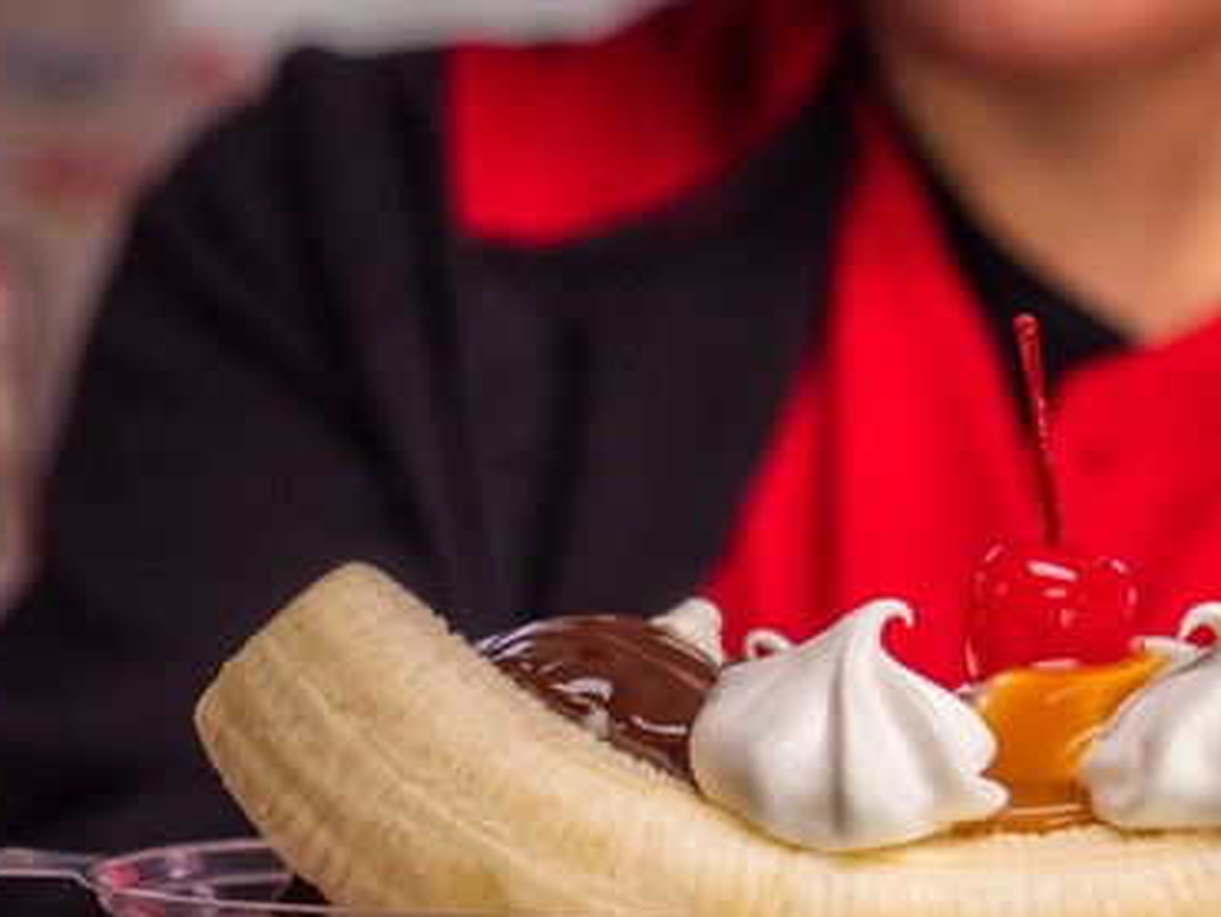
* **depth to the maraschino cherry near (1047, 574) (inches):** 20
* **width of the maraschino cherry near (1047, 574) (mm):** 18
